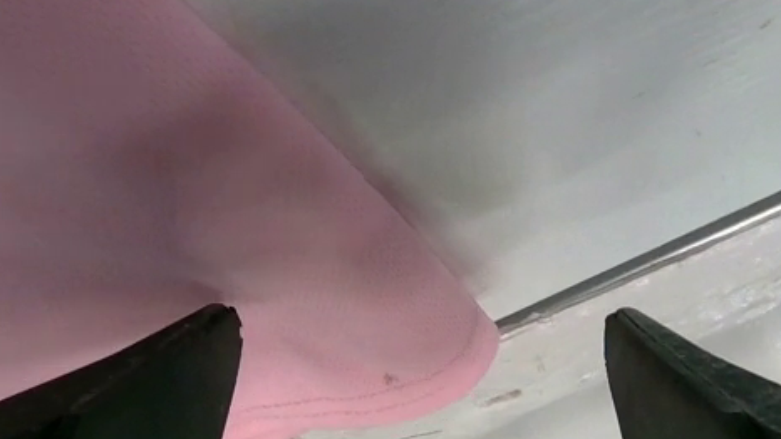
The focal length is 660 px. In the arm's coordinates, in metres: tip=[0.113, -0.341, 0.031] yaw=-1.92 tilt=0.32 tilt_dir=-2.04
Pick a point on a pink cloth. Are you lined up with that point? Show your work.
Pink cloth: pixel (114, 178)
Spot straight below the gripper: (408, 271)
Gap right in the image: about -0.051 m
Gap up in the image: about 0.043 m
Image right, in the arm's axes = (cos(yaw), sin(yaw)) = (cos(-1.92), sin(-1.92)) = (-0.342, -0.940)
Image up, in the arm's axes = (-sin(yaw), cos(yaw)) = (0.940, -0.342)
Move = gap right * image right + gap up * image up = -0.051 * (-0.342, -0.940) + 0.043 * (0.940, -0.342) = (0.058, 0.033) m
Goal = tip + move = (0.113, -0.341) + (0.058, 0.033) = (0.171, -0.308) m
Length of the move = sqrt(0.058^2 + 0.033^2) = 0.067 m
Lined up (within 0.02 m)? 0.067 >= 0.02, so no
